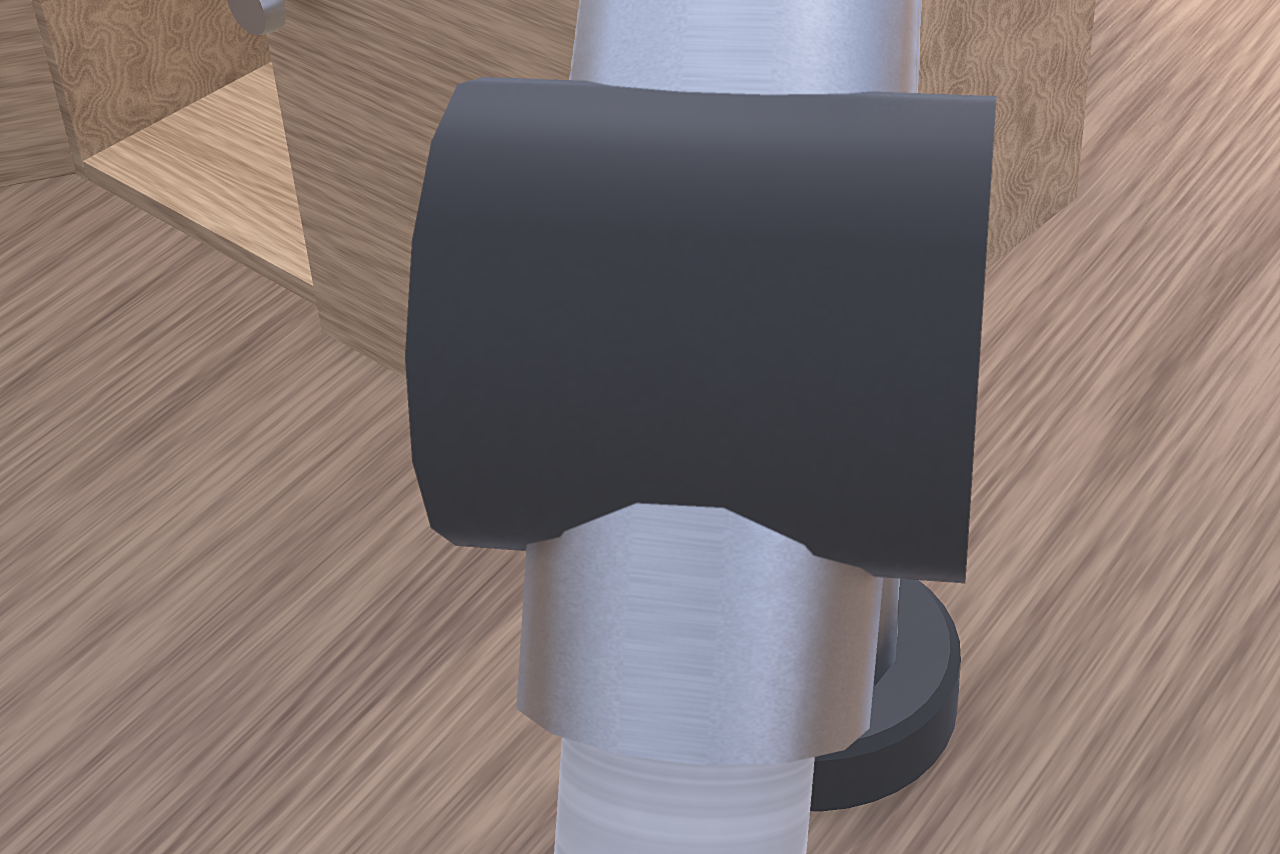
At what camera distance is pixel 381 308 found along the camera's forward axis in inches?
37.03

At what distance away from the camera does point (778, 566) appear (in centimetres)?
34.6

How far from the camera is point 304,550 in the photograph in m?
0.88

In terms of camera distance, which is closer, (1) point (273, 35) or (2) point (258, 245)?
(1) point (273, 35)

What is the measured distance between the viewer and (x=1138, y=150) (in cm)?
107.9

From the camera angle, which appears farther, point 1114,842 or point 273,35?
point 273,35

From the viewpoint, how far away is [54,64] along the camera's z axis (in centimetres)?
106.8

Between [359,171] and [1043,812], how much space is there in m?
0.39

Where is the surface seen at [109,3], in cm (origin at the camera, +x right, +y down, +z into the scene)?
(-27.3, -21.8, 107.6)

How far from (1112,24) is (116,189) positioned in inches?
21.99

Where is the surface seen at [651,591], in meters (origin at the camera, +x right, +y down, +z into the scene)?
(0.002, 0.027, 0.345)

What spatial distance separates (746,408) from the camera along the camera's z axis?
12.96 inches

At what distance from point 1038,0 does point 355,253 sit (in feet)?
1.07

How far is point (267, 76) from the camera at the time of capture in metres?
1.16

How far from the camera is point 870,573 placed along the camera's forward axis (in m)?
0.36

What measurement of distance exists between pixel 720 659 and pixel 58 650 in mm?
552

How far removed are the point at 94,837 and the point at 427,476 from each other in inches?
18.40

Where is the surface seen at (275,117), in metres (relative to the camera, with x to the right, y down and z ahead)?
(-0.197, -0.167, 1.128)

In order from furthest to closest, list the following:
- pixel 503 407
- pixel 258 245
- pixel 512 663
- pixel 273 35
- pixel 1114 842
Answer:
pixel 258 245 → pixel 273 35 → pixel 512 663 → pixel 1114 842 → pixel 503 407

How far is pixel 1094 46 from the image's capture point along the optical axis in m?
1.16

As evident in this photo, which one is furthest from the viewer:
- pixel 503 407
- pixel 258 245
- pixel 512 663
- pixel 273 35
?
pixel 258 245

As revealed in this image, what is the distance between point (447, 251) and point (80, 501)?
61.4 centimetres

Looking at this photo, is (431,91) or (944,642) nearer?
(944,642)
